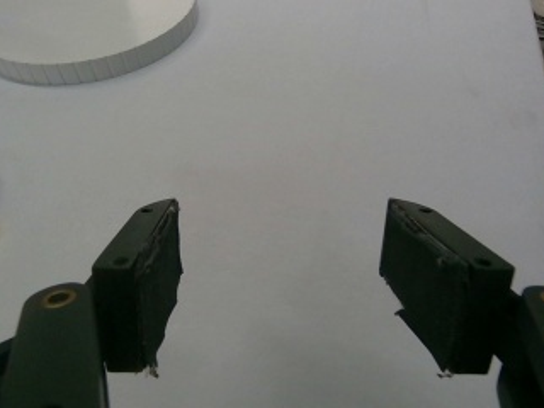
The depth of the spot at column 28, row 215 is 17 centimeters.
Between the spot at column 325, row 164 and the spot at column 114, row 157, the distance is 11 centimeters.
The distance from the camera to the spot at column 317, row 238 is 17 centimeters.
